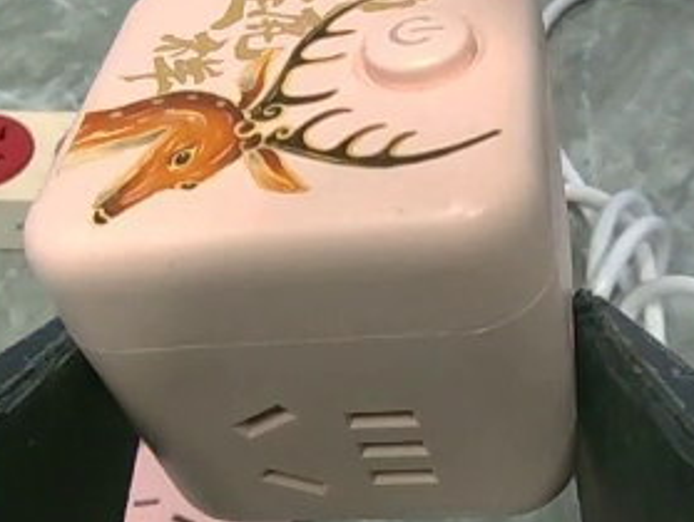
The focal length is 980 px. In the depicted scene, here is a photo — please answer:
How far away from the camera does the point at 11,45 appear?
0.441 metres

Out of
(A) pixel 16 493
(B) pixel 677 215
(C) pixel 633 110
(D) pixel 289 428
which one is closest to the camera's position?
(A) pixel 16 493

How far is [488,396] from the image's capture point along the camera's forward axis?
110 millimetres

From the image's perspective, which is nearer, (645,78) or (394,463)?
(394,463)

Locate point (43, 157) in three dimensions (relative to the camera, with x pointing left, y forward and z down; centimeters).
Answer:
(11.1, 36.1, -3.8)

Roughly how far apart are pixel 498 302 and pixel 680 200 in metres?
0.334

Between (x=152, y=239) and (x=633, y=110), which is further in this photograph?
(x=633, y=110)

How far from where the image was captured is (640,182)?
41.1cm

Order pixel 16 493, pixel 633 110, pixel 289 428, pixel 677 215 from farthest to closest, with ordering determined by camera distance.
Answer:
pixel 633 110, pixel 677 215, pixel 289 428, pixel 16 493

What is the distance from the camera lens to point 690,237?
39.3 cm

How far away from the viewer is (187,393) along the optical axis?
115mm

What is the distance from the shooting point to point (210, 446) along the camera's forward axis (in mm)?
124

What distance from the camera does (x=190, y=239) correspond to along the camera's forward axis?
0.098 meters

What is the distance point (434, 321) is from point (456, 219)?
0.013 metres

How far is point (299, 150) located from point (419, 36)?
19mm

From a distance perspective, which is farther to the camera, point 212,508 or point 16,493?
point 212,508

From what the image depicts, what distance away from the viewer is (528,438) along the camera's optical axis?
0.389ft

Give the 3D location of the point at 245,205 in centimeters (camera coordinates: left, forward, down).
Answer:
(1.0, 9.9, -0.6)

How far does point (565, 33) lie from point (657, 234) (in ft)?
0.528

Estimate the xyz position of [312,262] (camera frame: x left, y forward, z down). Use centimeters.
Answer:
(0.3, 9.6, 0.0)

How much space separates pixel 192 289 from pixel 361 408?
0.026 m

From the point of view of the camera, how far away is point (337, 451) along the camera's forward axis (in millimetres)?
122
